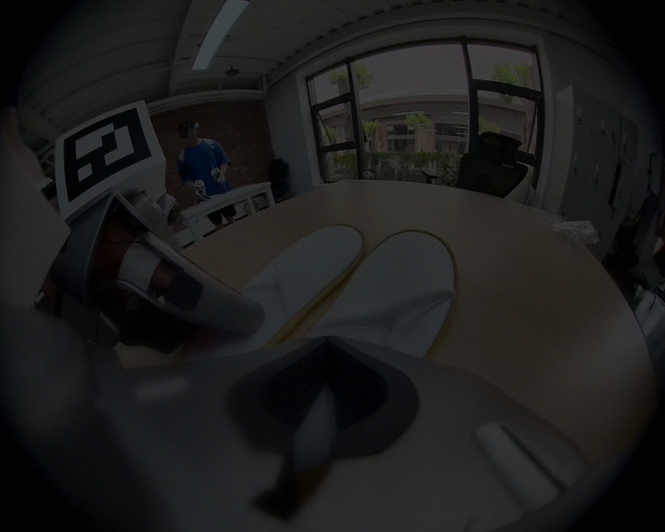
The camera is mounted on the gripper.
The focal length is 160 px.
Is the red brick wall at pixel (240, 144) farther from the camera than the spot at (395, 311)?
yes
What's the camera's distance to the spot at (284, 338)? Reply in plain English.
The spot at (284, 338) sits 11.7 centimeters from the camera.
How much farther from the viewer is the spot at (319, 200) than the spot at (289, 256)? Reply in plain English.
Subtracting the depth of the spot at (289, 256) from that of the spot at (319, 200) gives 25.9 centimeters.
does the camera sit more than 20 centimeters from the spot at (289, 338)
no
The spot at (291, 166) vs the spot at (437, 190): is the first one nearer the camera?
no
